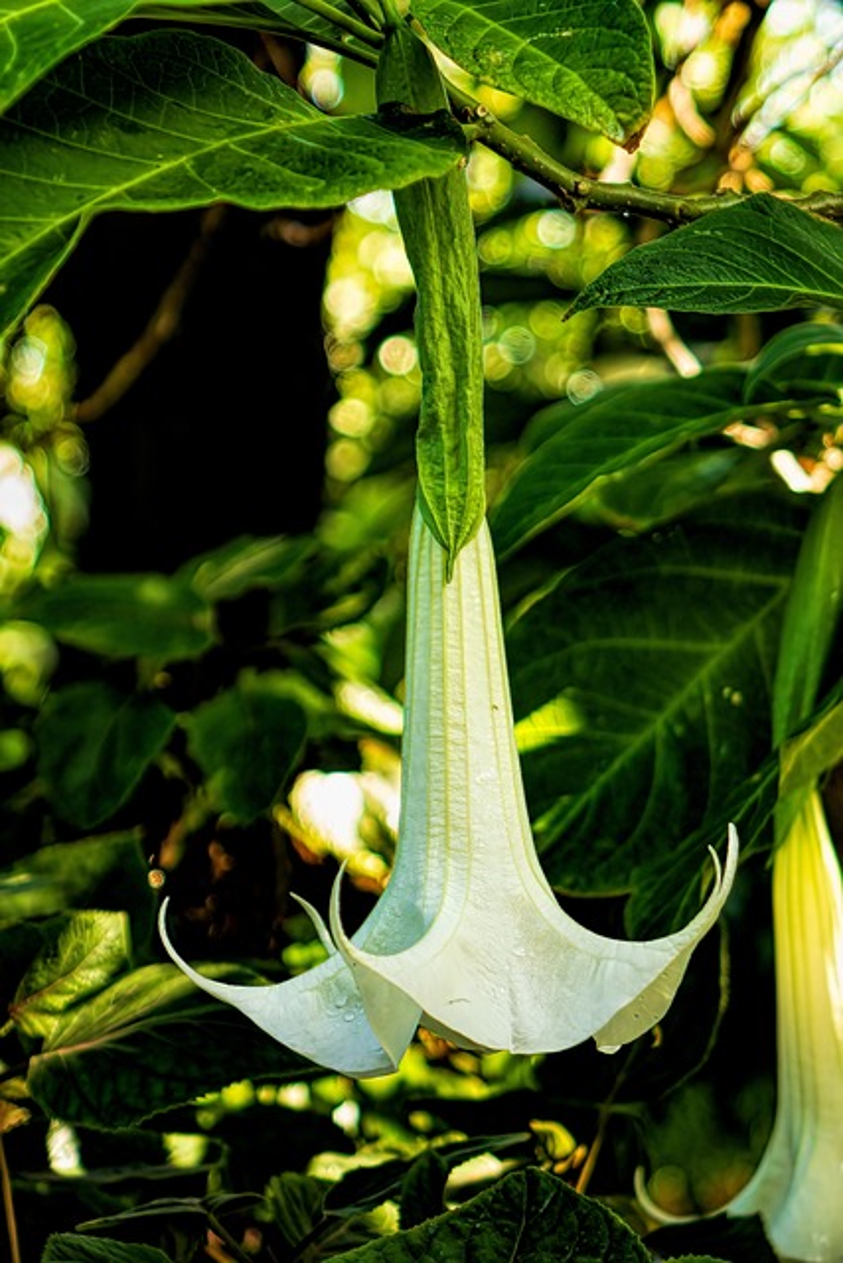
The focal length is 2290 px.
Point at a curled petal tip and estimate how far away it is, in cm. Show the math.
Pixel: (305, 1013)
Opposite edges: (162, 942), (397, 1058)
Span in pixels = √((397 − 162)² + (1058 − 942)²) = 262 px
Actual span ≈ 7.4 cm
Depth = focal length × actual span ÷ span in pixels = 2290 × 7.4 ÷ 262 = 64.7 cm
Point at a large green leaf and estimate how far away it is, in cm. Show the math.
Pixel: (650, 689)
Opposite edges: (567, 887), (745, 496)
Span in pixels = √((745 − 567)² + (887 − 496)²) = 430 px
Actual span ≈ 16.4 cm
Depth = focal length × actual span ÷ span in pixels = 2290 × 16.4 ÷ 430 = 87.3 cm
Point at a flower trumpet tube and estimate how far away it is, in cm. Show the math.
Pixel: (490, 857)
Opposite edges: (415, 514), (545, 1050)
Span in pixels = √((545 − 415)² + (1050 − 514)²) = 552 px
Actual span ≈ 16.0 cm
Depth = focal length × actual span ÷ span in pixels = 2290 × 16.0 ÷ 552 = 66.4 cm
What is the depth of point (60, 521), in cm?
128.6
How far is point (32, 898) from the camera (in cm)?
86.6
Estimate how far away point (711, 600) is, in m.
0.885
